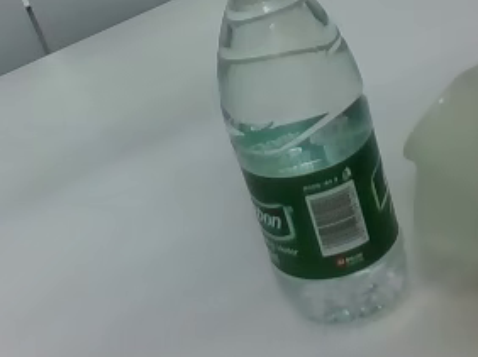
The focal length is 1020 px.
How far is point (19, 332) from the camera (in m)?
0.523
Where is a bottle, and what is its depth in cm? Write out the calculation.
Location: (295, 112)
Opposite edges: (232, 141), (365, 101)
Size in pixels = √((365 - 232)² + (141 - 101)²) = 139 px
True size ≈ 5.7 cm
Depth = focal length · true size / size in pixels = 1020 · 5.7 / 139 = 41.8 cm
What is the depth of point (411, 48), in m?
0.664
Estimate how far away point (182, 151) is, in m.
0.639
